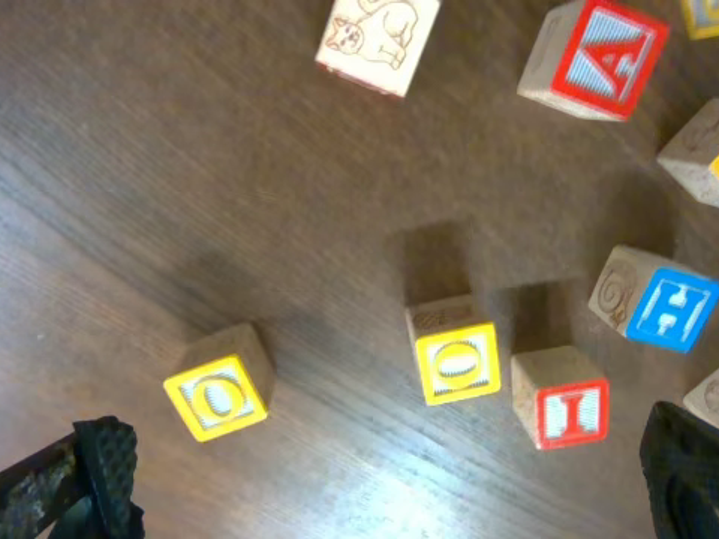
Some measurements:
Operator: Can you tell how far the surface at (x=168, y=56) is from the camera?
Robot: about 0.180 metres
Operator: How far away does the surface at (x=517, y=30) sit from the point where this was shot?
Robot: about 0.180 metres
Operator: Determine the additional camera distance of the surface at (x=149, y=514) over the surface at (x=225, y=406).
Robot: about 0.055 metres
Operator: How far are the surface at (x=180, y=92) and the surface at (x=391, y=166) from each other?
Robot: about 0.084 metres
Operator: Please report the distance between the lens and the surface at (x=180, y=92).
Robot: about 0.183 metres
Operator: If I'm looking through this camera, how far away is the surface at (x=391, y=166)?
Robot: about 0.195 metres
